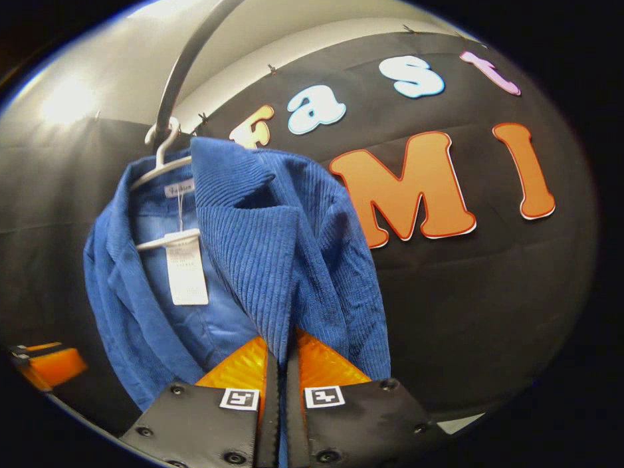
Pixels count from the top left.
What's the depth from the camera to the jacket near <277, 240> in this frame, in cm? 14.5 cm
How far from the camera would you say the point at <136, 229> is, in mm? 195 mm
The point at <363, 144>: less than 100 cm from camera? Yes
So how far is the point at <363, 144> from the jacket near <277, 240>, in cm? 55.1 cm
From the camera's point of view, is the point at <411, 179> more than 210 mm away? Yes
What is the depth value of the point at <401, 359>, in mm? 524 mm
